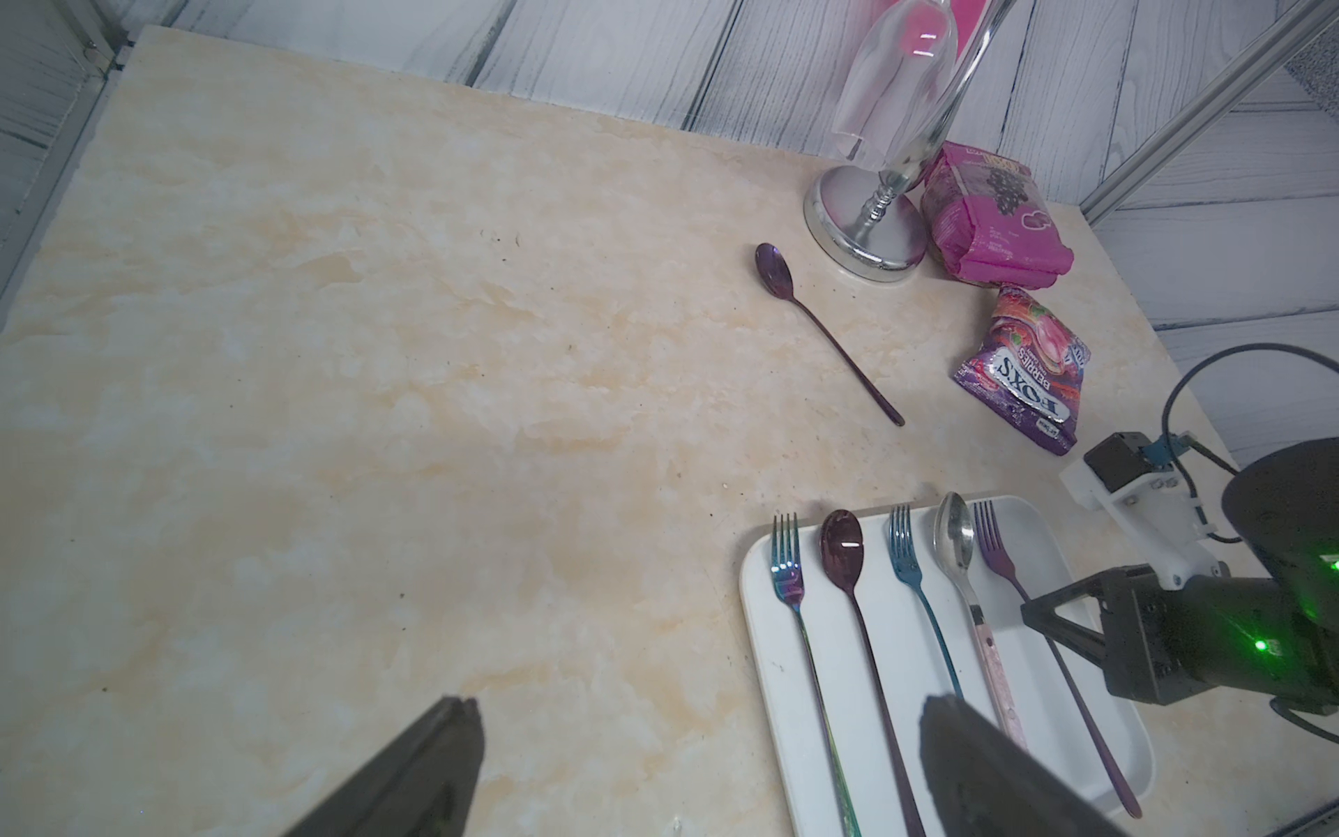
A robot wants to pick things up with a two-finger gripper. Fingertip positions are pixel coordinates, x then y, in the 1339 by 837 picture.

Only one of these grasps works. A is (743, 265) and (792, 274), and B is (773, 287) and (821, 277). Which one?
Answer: A

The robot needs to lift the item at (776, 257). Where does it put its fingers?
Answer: [[741, 276], [794, 269]]

